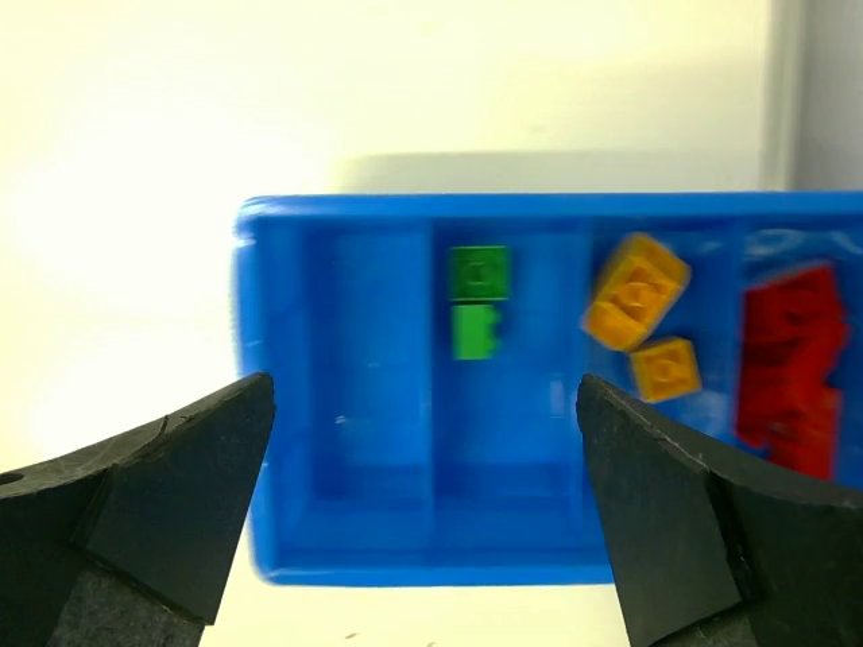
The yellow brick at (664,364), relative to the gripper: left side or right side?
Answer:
Right!
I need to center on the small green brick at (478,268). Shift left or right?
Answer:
For the small green brick at (478,268), it's right.
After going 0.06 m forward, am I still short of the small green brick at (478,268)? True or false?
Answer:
True.
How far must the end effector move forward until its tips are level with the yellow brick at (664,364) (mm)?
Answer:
Roughly 104 mm.
